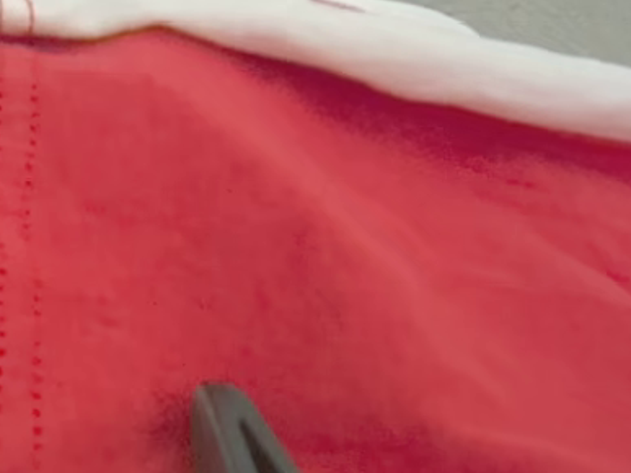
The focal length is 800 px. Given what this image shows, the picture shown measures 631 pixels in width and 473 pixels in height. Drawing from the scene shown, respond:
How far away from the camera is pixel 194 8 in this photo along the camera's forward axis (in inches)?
5.86

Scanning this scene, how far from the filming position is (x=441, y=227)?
16.8 centimetres

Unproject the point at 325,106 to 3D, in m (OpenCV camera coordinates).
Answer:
(0.001, -0.025, 0.171)

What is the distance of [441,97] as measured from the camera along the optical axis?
18.1cm

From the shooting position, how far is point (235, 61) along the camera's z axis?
0.158 m

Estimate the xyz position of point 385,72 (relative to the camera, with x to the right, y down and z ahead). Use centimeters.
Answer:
(1.2, -3.1, 17.4)

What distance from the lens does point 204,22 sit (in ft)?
0.492

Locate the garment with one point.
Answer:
(450, 300)

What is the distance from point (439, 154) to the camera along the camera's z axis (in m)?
0.185

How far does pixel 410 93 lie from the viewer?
7.07 inches

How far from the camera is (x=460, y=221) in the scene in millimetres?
172
